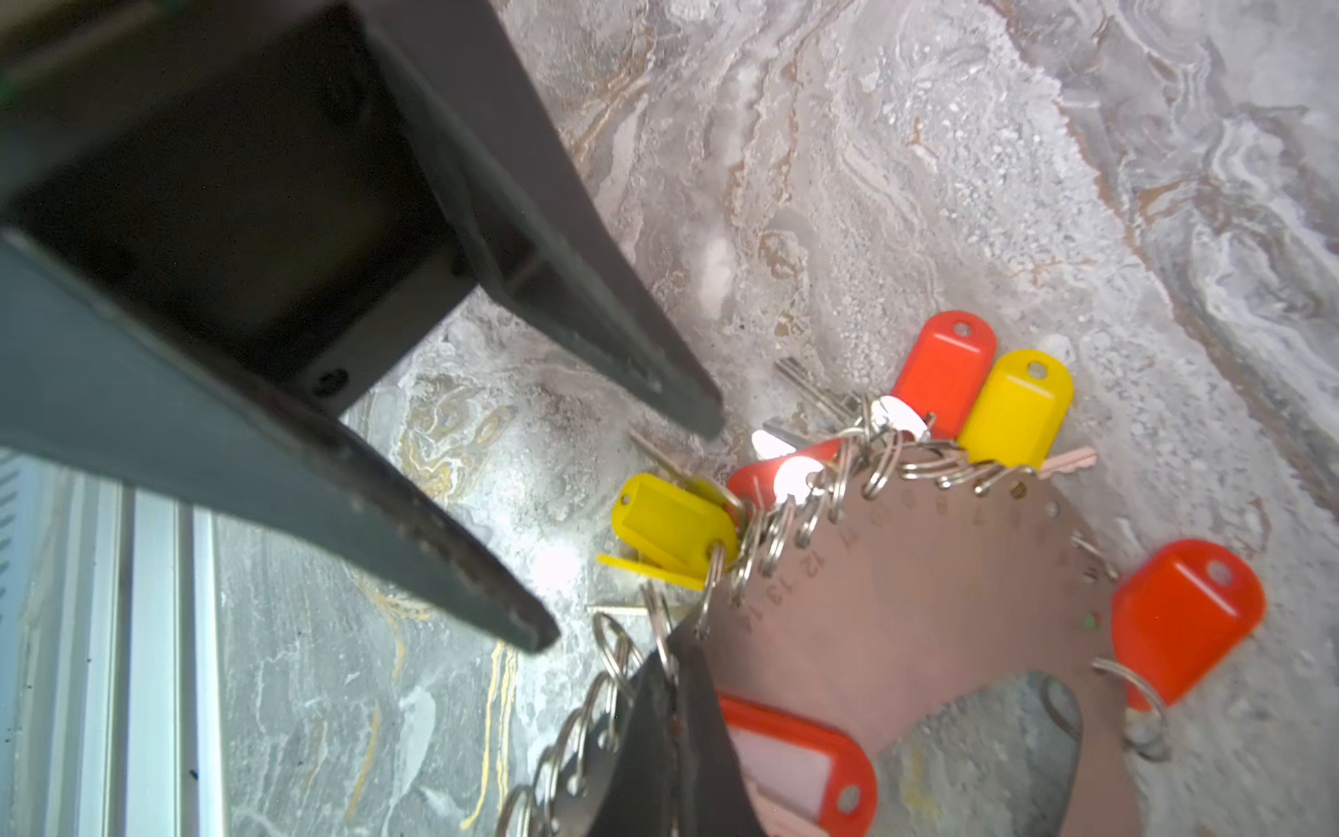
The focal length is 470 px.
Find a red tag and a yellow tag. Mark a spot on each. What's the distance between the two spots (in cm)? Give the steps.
Red tag: pixel (950, 358), depth ≈ 14.5 cm
Yellow tag: pixel (1011, 428), depth ≈ 13.6 cm
Offset in the image plane ≈ 2.3 cm
Depth offset = 14.5 − 13.6 = 0.9 cm
Distance = √(offset in the image plane² + depth offset²) = √(2.3² + 0.9²) = 2.5 cm
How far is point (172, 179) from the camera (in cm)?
6.4
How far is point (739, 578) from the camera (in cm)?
10.7
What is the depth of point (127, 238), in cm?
6.4
